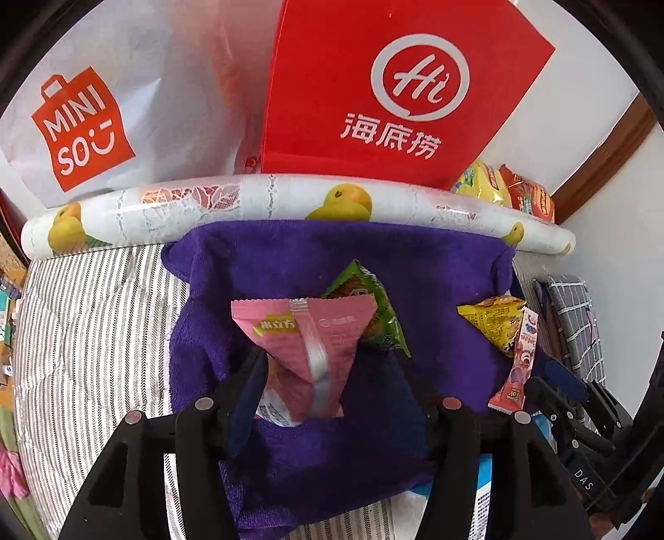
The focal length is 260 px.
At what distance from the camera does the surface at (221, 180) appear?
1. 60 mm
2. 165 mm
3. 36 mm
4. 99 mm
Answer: 2
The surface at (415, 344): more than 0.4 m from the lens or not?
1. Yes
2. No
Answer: 2
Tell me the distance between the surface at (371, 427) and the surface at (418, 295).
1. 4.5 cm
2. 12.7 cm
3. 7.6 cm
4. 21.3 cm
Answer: 2
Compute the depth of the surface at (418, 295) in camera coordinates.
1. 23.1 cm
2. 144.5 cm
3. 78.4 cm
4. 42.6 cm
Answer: 1
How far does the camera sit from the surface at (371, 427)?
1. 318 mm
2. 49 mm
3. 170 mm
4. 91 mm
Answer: 3
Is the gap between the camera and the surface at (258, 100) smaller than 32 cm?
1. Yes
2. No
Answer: 1
